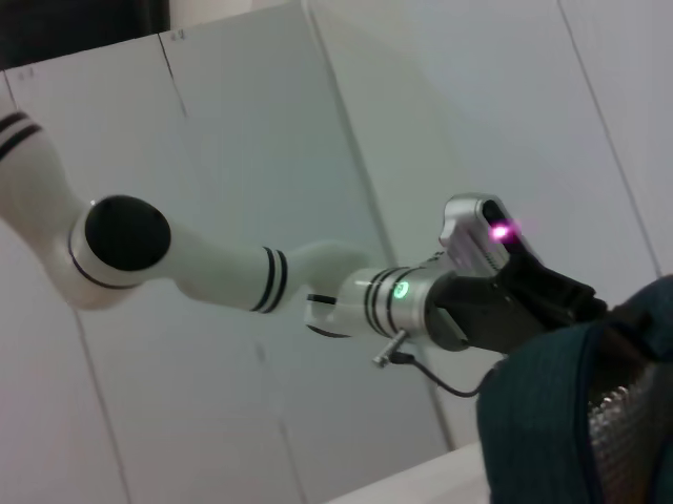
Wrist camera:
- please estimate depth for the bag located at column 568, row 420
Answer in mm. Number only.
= 214
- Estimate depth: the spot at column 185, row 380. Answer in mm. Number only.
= 1388
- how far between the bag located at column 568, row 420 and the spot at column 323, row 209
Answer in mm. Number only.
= 1237
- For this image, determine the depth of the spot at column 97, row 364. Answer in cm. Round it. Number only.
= 137
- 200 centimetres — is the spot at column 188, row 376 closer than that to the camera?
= Yes.
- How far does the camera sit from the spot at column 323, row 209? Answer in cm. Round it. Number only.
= 144
